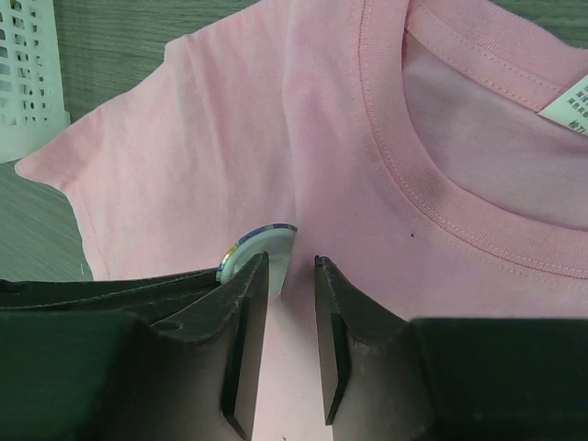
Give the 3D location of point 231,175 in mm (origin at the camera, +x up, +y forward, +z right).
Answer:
(25, 205, -36)

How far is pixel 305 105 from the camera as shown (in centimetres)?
17.1

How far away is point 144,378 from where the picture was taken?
0.040 meters

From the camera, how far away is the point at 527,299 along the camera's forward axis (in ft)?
0.462

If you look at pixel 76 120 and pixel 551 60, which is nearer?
pixel 551 60

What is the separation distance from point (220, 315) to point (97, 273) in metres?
0.258

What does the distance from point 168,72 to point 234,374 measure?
0.197 m

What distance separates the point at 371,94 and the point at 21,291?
149 millimetres

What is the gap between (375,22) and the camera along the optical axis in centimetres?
14.8

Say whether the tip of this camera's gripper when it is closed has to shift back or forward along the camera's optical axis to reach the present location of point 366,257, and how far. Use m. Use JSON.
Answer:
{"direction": "forward", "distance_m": 0.022}

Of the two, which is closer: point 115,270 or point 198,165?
point 198,165

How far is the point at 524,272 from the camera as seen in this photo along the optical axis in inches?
5.51

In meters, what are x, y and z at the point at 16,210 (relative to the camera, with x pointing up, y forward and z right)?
(0.009, 0.356, -0.280)

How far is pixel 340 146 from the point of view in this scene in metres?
0.166

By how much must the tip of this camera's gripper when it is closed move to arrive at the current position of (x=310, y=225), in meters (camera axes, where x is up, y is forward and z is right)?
(0.015, 0.023, 0.010)

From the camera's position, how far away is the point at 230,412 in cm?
7.4

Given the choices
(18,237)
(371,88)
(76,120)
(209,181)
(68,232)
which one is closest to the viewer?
(371,88)

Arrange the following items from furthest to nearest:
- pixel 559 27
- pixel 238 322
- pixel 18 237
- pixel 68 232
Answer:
pixel 18 237 → pixel 68 232 → pixel 559 27 → pixel 238 322

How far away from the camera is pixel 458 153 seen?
0.470ft

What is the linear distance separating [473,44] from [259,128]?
104 millimetres

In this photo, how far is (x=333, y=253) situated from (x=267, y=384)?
0.103 meters

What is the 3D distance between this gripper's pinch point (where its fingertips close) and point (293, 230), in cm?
2.4

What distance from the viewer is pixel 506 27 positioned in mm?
128

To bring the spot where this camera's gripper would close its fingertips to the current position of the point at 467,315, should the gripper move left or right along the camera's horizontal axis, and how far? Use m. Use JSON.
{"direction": "right", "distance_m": 0.077}

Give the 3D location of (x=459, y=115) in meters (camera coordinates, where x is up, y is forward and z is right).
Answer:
(0.041, 0.141, 0.065)

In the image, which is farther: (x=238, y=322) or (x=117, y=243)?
(x=117, y=243)

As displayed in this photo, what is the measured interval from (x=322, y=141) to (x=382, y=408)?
135 millimetres
